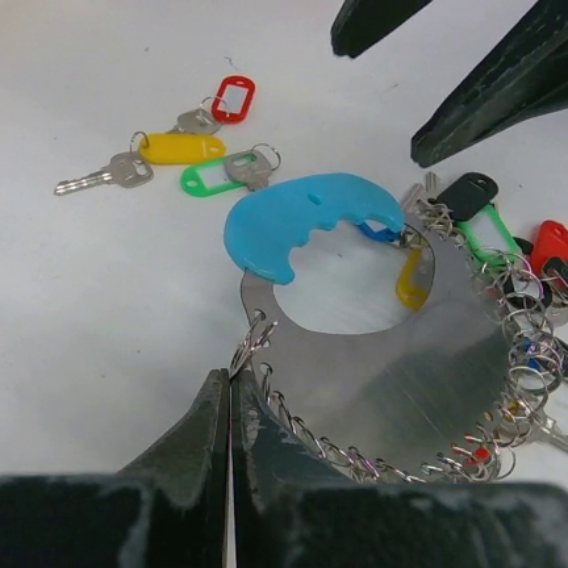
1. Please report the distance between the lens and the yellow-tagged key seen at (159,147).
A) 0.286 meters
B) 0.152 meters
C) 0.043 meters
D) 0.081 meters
A
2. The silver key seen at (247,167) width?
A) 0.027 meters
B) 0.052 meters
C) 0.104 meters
A
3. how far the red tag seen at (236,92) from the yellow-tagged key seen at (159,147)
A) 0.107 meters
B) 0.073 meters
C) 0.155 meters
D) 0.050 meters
B
